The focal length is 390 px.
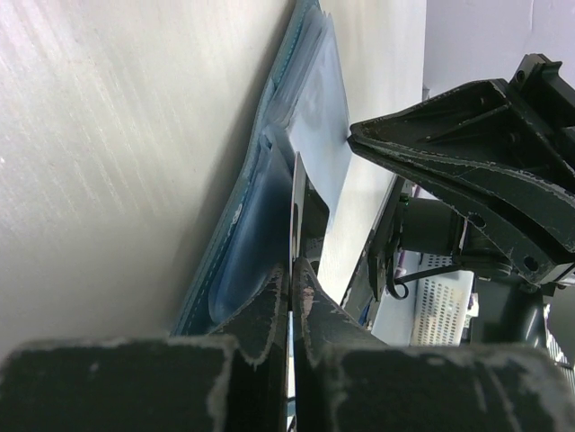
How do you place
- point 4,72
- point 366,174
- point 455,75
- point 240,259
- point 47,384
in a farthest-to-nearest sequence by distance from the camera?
point 455,75 → point 366,174 → point 240,259 → point 4,72 → point 47,384

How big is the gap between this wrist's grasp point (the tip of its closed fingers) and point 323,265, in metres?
0.106

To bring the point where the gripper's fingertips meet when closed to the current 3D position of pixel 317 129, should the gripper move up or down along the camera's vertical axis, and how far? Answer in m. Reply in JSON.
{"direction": "up", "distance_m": 0.055}

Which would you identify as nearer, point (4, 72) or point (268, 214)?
point (4, 72)

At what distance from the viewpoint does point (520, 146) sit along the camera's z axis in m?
0.191

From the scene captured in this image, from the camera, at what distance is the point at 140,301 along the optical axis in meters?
0.108

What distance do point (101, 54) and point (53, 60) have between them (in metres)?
0.012

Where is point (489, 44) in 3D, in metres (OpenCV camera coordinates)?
(0.306, -0.259, 0.577)

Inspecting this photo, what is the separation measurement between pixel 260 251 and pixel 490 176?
0.124 metres

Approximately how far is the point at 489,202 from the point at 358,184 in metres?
0.122

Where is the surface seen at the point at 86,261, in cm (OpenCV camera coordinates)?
(-4.7, 1.1, 9.1)

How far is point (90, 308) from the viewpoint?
93 millimetres

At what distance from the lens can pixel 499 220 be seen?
19.2cm

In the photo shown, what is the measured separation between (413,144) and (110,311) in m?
0.164

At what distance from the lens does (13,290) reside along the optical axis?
0.076 meters

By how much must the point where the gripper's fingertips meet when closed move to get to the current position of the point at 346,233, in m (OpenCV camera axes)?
(0.043, -0.006, 0.142)

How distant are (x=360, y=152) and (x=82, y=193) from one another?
0.155m

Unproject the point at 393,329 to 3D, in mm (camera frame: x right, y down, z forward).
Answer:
(162, 174, 587)

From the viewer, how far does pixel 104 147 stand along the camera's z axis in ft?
0.299

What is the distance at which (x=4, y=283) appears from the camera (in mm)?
75

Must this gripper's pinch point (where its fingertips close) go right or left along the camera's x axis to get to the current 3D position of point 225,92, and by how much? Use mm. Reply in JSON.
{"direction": "left", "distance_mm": 22}

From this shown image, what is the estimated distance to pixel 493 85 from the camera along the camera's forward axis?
0.202 meters

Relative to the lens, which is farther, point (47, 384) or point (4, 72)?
point (4, 72)

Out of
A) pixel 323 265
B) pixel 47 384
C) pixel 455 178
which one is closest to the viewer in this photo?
pixel 47 384

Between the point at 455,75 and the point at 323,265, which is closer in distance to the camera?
the point at 323,265

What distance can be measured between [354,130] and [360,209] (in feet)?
0.412

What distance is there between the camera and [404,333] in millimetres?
746
